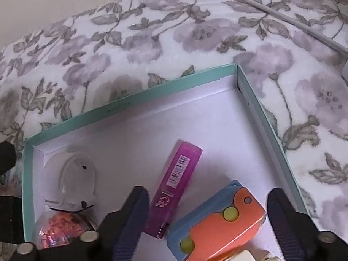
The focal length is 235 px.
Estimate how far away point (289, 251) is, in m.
0.079
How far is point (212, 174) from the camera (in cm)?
18.8
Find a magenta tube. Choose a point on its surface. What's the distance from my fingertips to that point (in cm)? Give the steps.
Where the fingertips would meet: at (207, 193), depth ≈ 12.9 cm
Magenta tube: at (173, 188), depth ≈ 17.5 cm
Forward = object depth - fingertip depth = 17.5 - 12.9 = 4.6 cm
Right of the fingertips ≈ -2.6 cm
Down from the fingertips ≈ 0.9 cm
Total distance = √(forward² + right² + down²) = √(4.6² + (-2.6)² + 0.9²) = 5.4 cm
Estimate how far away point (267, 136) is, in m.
0.183
